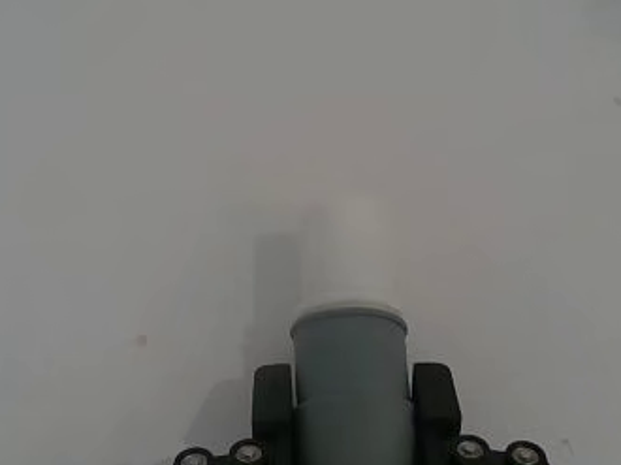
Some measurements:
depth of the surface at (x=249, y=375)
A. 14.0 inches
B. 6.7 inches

B

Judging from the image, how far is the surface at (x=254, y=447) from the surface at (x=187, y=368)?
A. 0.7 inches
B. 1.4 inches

B

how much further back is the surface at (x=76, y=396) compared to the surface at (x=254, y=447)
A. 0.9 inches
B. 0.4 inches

A

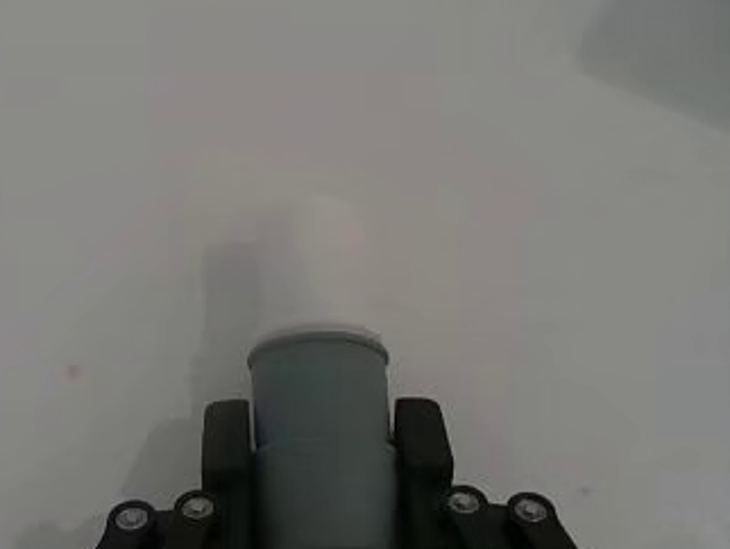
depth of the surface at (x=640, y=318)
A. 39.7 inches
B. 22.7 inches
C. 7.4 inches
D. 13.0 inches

C

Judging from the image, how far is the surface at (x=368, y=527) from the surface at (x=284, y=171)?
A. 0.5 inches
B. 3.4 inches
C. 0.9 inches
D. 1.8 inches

B

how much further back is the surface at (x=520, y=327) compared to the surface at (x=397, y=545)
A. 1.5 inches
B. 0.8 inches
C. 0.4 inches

A

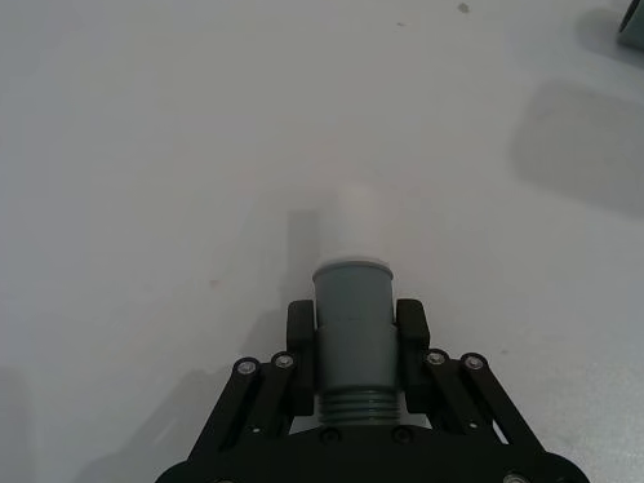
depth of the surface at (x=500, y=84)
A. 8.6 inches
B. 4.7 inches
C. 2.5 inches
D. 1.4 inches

A

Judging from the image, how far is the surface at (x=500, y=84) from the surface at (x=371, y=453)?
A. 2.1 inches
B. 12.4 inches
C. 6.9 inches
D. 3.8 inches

C

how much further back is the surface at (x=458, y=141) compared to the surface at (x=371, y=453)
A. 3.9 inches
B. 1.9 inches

A

